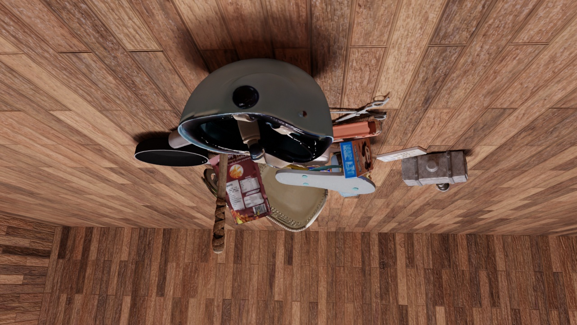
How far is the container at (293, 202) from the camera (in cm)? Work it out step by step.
Edge pixels: (258, 166), (327, 195)
Real span across the view ~ 22.3 cm
Span in pixels = sqrt((327 - 258)**2 + (195 - 166)**2) = 75 px
Focal length ~ 410 px
Distance from the camera = focal length * real span / span in pixels = 410 * 22.3 / 75 = 121.9 cm
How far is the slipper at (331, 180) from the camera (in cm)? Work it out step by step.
Edge pixels: (275, 174), (375, 187)
Real span across the view ~ 26.9 cm
Span in pixels = sqrt((375 - 275)**2 + (187 - 174)**2) = 101 px
Distance from the camera = focal length * real span / span in pixels = 410 * 26.9 / 101 = 109.2 cm
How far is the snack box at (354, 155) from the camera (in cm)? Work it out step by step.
Edge pixels: (353, 140), (360, 176)
Real span across the view ~ 9.1 cm
Span in pixels = sqrt((360 - 353)**2 + (176 - 140)**2) = 37 px
Distance from the camera = focal length * real span / span in pixels = 410 * 9.1 / 37 = 100.8 cm
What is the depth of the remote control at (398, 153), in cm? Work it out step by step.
Edge pixels: (377, 159), (425, 149)
Real span across the view ~ 14.2 cm
Span in pixels = sqrt((425 - 377)**2 + (159 - 149)**2) = 49 px
Distance from the camera = focal length * real span / span in pixels = 410 * 14.2 / 49 = 118.8 cm
